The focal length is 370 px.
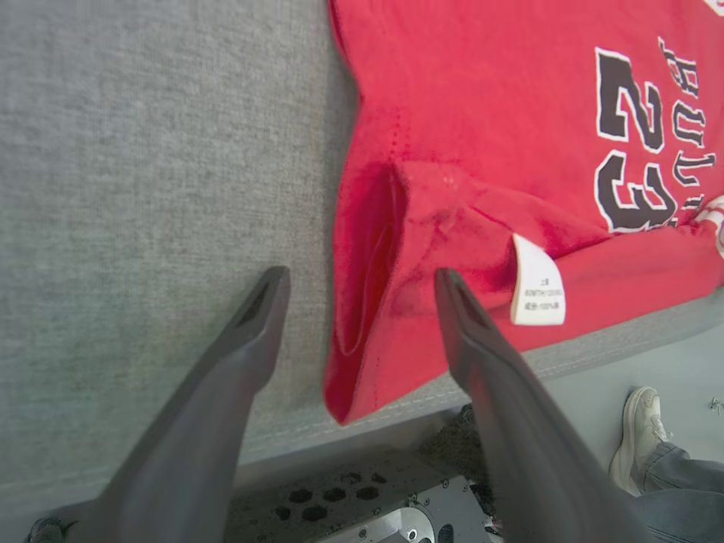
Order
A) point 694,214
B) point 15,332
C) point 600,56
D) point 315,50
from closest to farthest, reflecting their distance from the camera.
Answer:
point 15,332 → point 315,50 → point 600,56 → point 694,214

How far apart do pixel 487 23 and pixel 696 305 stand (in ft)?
0.984

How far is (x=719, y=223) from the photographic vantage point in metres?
0.243

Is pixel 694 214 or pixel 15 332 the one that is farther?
pixel 694 214

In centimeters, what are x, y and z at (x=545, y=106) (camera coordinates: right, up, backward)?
(7.7, 6.9, -15.3)

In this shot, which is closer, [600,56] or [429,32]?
[429,32]

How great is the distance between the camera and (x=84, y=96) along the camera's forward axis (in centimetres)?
7.5

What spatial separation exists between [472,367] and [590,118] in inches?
6.05

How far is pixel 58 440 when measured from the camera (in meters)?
0.085

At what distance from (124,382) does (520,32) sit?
0.593ft

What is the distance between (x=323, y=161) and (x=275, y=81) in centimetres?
2.5

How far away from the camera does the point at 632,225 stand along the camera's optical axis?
0.634 ft

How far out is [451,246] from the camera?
4.78 inches

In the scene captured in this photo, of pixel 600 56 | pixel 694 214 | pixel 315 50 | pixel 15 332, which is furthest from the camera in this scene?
pixel 694 214

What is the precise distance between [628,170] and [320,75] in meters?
0.180

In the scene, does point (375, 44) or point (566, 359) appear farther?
point (566, 359)

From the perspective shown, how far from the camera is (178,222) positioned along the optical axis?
0.292 feet

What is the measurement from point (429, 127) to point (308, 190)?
0.151 ft

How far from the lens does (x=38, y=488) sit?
8.5 centimetres

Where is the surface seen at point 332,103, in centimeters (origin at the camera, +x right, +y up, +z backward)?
(-0.8, 4.9, -10.5)

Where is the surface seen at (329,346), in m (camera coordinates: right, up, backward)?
(-0.010, -0.024, -0.118)

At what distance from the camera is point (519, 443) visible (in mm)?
66

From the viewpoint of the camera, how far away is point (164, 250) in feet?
0.291
